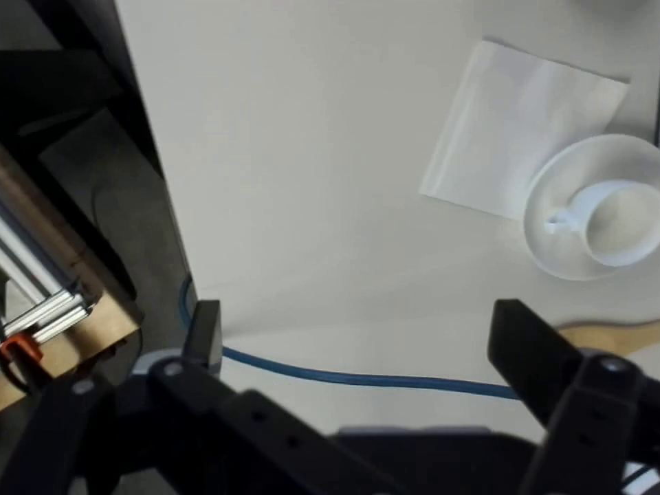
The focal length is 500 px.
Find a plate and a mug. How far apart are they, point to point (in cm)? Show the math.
Plate: at (598, 159), depth ~ 39.4 cm
Mug: at (622, 223), depth ~ 41.2 cm
Offset across the image ~ 5.9 cm
Depth offset = 41.2 - 39.4 = 1.8 cm
Distance = sqrt(offset across the image**2 + depth offset**2) = sqrt(5.9**2 + 1.8**2) = 6.2 cm
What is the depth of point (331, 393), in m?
0.508
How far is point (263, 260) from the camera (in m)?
0.449
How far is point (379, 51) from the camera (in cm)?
37.9
